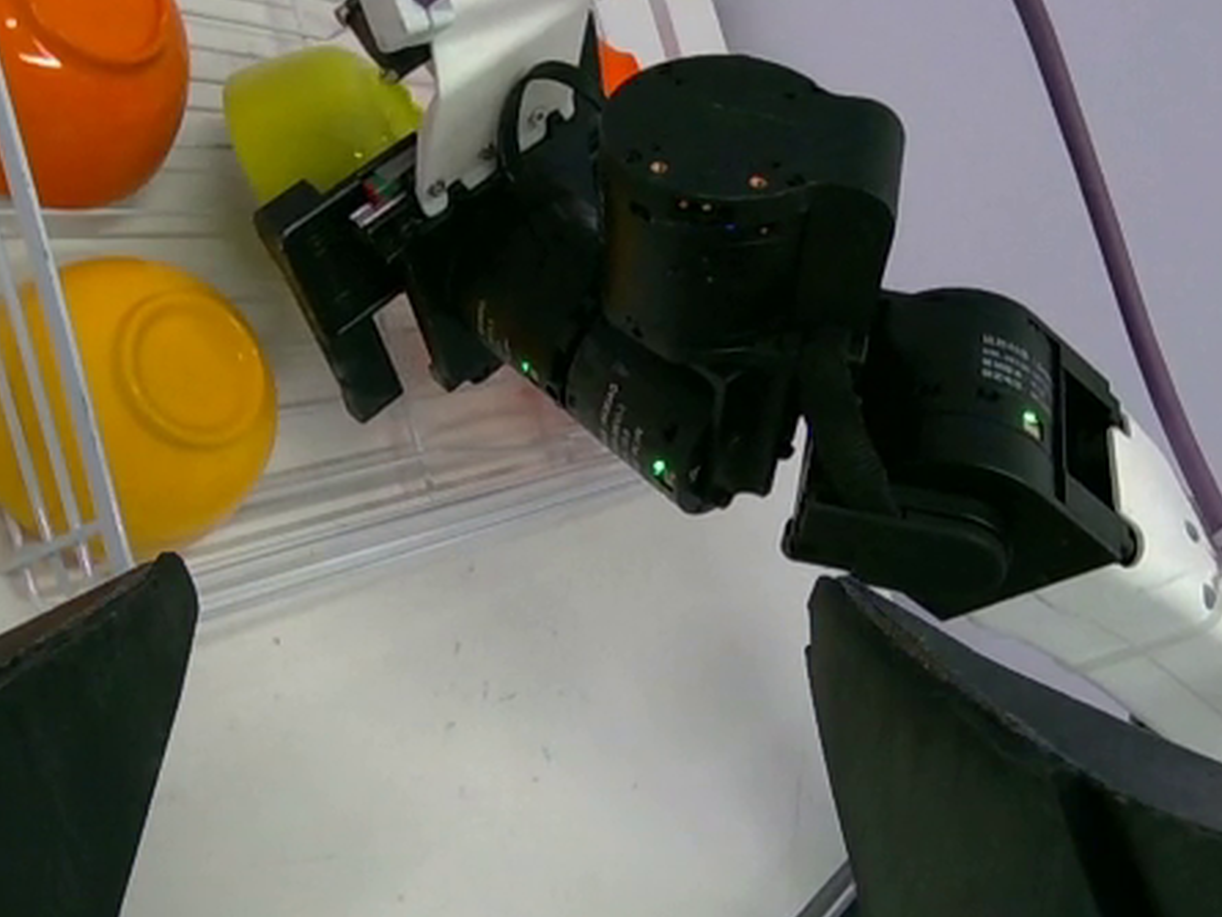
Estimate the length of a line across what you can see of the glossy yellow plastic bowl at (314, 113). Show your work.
True size: about 7.2 cm
Opposite edges: (233, 146), (405, 89)
Size in the image = sqrt((405 - 233)^2 + (146 - 89)^2) = 181 px
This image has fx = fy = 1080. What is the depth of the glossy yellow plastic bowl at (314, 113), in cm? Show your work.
Distance from the camera = focal length * true size / size in the image = 1080 * 7.2 / 181 = 43.0 cm
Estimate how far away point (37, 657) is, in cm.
10.6
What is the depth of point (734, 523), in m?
0.75
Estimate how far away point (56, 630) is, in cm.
11.5
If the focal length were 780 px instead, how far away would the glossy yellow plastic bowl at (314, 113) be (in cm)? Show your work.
Distance from the camera = focal length * true size / size in the image = 780 * 7.2 / 181 = 31.0 cm
